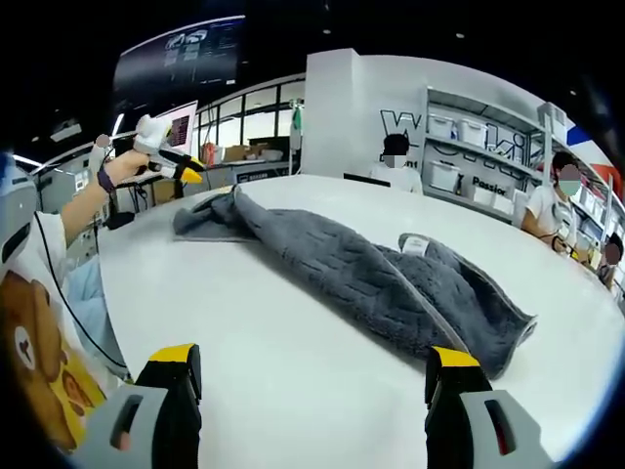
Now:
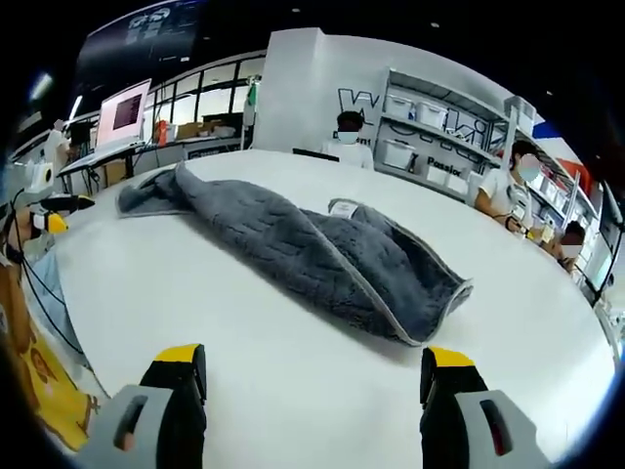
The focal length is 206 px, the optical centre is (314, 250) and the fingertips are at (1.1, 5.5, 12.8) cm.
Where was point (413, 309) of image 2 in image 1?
[482, 346]
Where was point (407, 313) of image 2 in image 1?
[478, 351]
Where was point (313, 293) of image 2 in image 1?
[397, 337]
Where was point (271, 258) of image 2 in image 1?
[352, 299]
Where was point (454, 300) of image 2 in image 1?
[521, 338]
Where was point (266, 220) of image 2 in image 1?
[341, 257]
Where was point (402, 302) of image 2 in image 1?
[473, 340]
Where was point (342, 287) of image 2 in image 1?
[425, 330]
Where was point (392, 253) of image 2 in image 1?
[462, 290]
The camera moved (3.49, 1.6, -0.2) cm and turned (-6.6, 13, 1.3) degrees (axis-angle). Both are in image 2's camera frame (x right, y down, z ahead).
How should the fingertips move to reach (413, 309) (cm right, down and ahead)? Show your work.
In image 1: (482, 346)
Lens distortion: too large to triangulate
Depth by eye ≈ 18.8 cm
Right of the camera ≈ 10.2 cm
Down from the camera ≈ 6.0 cm
From the fingertips = (right, down, depth) - fingertips = (10.2, 6.0, 18.8) - (1.1, 5.5, 12.8) = (9.1, 0.5, 6.0) cm
Would the fingertips close on that exact spot? no
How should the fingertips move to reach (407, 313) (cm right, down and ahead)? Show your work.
In image 1: (478, 351)
Lens distortion: too large to triangulate
Depth by eye ≈ 18.3 cm
Right of the camera ≈ 9.3 cm
Down from the camera ≈ 6.2 cm
From the fingertips = (right, down, depth) - fingertips = (9.3, 6.2, 18.3) - (1.1, 5.5, 12.8) = (8.2, 0.7, 5.5) cm
Would the fingertips close on that exact spot? no
